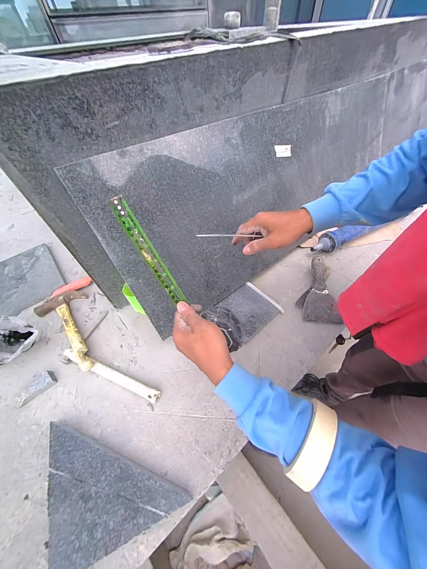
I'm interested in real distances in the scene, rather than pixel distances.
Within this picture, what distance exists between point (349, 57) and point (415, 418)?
93.6 cm

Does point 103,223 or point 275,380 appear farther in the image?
point 275,380

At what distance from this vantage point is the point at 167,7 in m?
1.674

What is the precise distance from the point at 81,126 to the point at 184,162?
16.4 centimetres

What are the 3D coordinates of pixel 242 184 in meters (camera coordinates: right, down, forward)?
(0.067, -0.233, 0.476)

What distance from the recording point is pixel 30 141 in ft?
0.897

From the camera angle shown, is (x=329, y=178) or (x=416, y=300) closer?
(x=416, y=300)

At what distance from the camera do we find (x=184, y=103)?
367mm

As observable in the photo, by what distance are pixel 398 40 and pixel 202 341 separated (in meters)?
1.172

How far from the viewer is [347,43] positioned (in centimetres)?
54.2

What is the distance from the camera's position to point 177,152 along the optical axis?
14.90 inches

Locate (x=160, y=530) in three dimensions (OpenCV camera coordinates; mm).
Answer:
(-83, 390, 323)

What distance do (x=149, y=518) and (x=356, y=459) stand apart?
1.040 ft

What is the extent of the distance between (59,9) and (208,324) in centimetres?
242.1

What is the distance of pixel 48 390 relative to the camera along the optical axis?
0.451 m

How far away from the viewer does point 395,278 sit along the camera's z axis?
0.699ft

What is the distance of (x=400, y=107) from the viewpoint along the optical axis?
84.7 cm

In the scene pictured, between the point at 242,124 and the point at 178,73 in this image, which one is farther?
the point at 242,124

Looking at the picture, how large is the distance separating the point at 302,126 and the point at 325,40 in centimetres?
18.0

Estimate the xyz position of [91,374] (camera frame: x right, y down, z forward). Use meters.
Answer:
(-0.277, 0.204, 0.465)

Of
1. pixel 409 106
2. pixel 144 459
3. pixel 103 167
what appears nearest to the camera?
pixel 103 167

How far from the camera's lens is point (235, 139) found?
436 millimetres

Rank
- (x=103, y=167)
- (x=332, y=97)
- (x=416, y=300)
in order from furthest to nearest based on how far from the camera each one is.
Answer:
1. (x=332, y=97)
2. (x=103, y=167)
3. (x=416, y=300)
